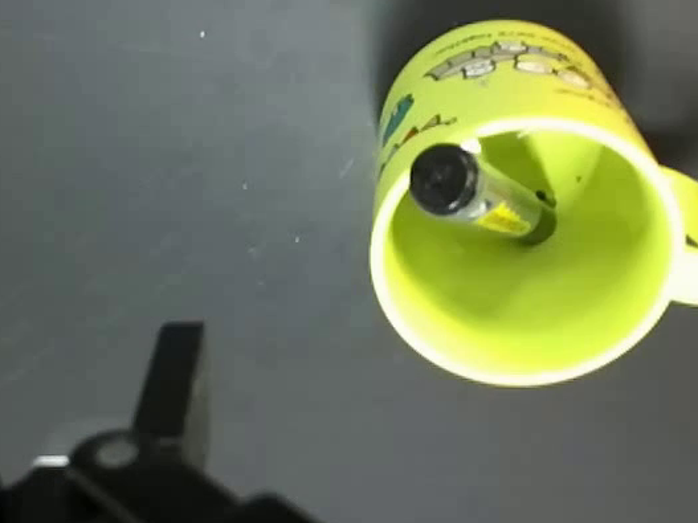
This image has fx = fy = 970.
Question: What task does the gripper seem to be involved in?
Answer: It seems to be putting a marker into a mug or taking it out, though the photo doesn't show which.

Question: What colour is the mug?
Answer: The mug is a bright yellow-green.

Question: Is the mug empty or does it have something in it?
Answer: It has something in it: a marker-like object with a black end is leaning inside.

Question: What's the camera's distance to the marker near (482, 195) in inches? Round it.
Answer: 10

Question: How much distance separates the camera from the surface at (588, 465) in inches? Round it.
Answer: 17

